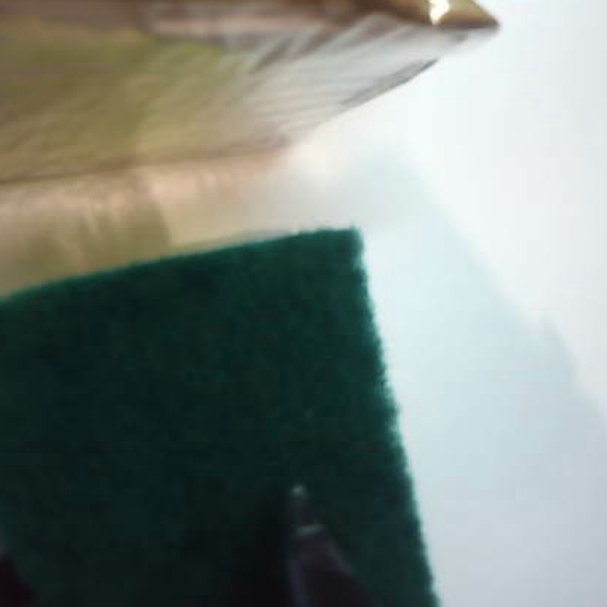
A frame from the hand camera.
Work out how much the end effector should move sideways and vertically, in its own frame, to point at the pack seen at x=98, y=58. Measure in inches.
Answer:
left by 0.3 inches, up by 2.4 inches
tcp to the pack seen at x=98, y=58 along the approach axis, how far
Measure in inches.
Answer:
0.5 inches
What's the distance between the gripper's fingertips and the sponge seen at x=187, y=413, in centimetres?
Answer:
1.8 centimetres
